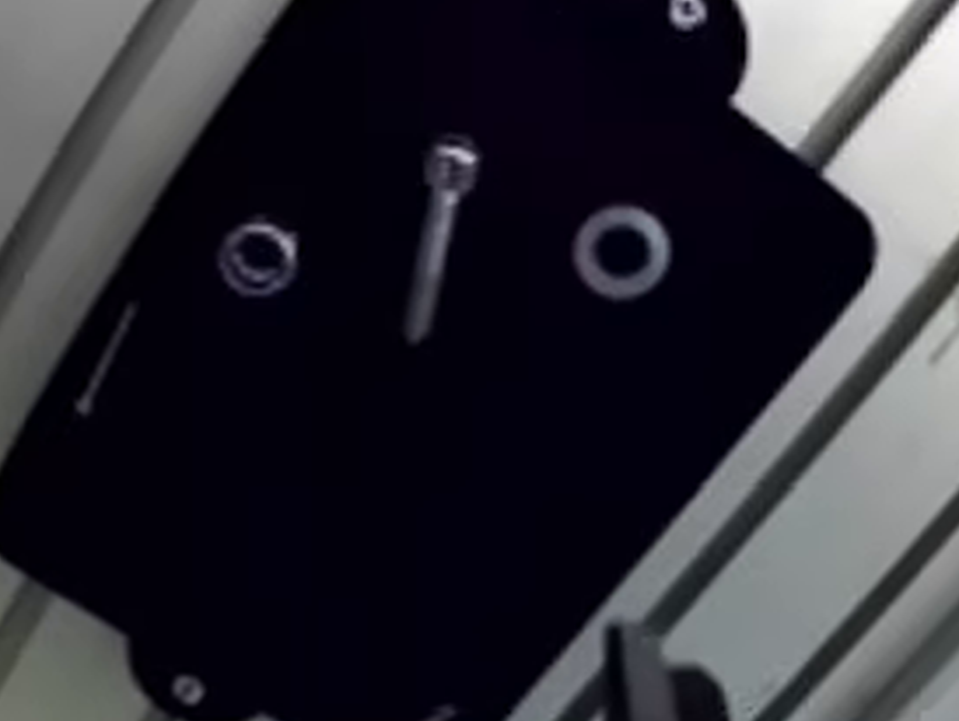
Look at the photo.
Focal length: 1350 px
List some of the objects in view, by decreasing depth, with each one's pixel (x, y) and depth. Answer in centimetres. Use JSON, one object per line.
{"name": "silver metal washer", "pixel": [656, 239], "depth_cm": 32.3}
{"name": "silver metal washer", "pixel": [260, 257], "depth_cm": 31.5}
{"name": "silver metal bolt", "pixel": [449, 169], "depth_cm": 30.5}

